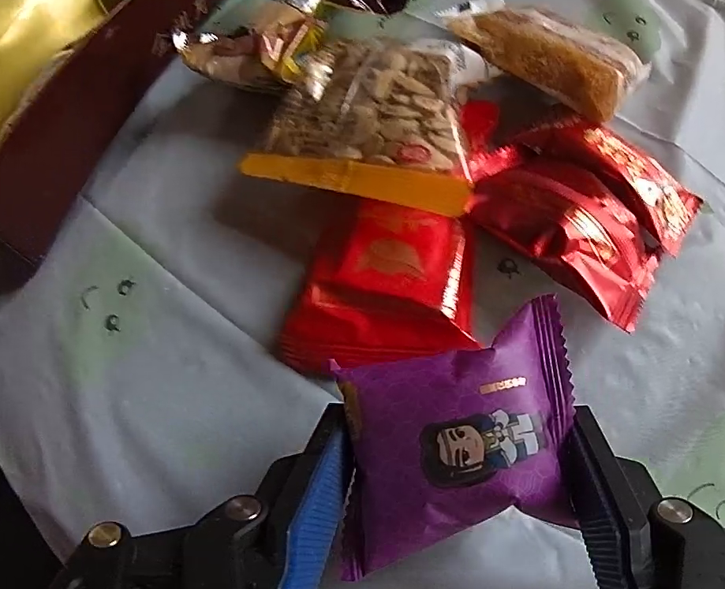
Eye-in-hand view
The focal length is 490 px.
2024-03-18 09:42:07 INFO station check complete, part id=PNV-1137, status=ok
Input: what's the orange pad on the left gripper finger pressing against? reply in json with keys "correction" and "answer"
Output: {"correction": "the pad on the left finger is blue, not orange", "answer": "a wrapped packet with a cartoon figure on it"}
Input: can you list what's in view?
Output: there's a purple packet held in a gripper, some shiny red packets, a clear bag of what look like seeds, a brownish wrapped block, another shiny wrapper and part of a dark box with a gold inside.
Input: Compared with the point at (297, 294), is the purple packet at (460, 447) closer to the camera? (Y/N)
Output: Y
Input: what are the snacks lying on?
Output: a pale grey cloth with green smiley faces
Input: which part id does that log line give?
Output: the part id in the log line is PNV-1137.
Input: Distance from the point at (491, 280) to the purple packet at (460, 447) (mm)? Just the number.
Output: 79
